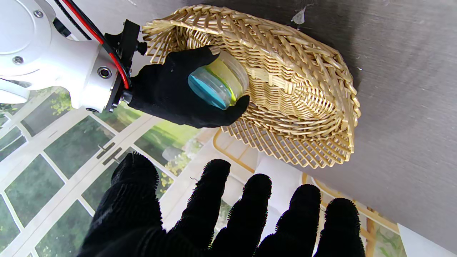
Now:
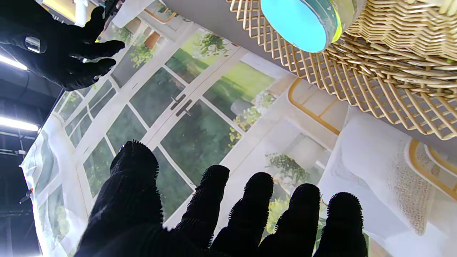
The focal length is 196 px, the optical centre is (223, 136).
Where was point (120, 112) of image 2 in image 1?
[29, 163]
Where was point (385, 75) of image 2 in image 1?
[268, 127]
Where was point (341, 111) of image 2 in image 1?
[254, 154]
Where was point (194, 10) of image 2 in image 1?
hidden
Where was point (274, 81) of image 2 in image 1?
[200, 130]
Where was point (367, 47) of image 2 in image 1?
[256, 108]
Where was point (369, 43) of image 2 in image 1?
[257, 106]
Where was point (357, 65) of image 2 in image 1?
[252, 120]
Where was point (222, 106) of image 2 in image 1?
[154, 153]
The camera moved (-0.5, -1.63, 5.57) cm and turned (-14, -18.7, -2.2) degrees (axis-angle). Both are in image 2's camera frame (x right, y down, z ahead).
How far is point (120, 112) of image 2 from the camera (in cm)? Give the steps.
In image 1: (29, 163)
Lens distortion: small
With the camera's turn undone = (29, 163) rotated by (14, 18.7, 2.2) degrees = (127, 109)
Disparity in x = 127 - 120 = 7 px, too small to triangulate
Estimated depth ≈ 78.2 cm
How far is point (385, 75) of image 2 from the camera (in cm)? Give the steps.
In image 1: (268, 127)
Lens distortion: small
With the camera's turn undone = (268, 127) rotated by (14, 18.7, 2.2) degrees = (350, 75)
Disparity in x = 350 - 385 = -35 px
Pixels from centre = 350 - 223 = 127 px
Depth = (focal length × move right - pixels from centre × move ahead) / disparity = (196 × (-0.5) - 127 × 5.57) / (-35) = (-98 - 707.39) / (-35) = -805.39 / (-35) = 23.0 cm
